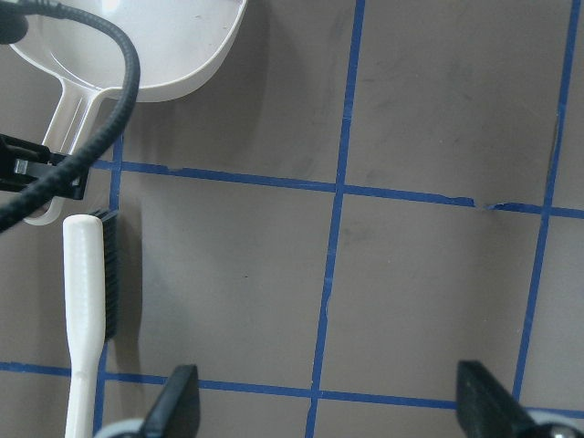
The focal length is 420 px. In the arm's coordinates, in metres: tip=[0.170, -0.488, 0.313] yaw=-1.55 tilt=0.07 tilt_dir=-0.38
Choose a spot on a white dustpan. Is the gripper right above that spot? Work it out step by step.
White dustpan: at (183, 38)
Where the gripper would land: (298, 262)
Error right in the picture ~ -0.120 m
Error up in the picture ~ 0.242 m
Picture right, in the arm's axes = (cos(yaw), sin(yaw)) = (cos(-1.55), sin(-1.55)) = (0.021, -1.000)
Picture up, in the arm's axes = (-sin(yaw), cos(yaw)) = (1.000, 0.021)
Move = error right * picture right + error up * picture up = -0.120 * (0.021, -1.000) + 0.242 * (1.000, 0.021) = (0.239, 0.125) m
New position = tip + move = (0.170, -0.488) + (0.239, 0.125) = (0.409, -0.363) m
Distance to move = sqrt(0.239**2 + 0.125**2) = 0.270 m
Lined up (within 0.02 m)? 0.270 >= 0.02, so no
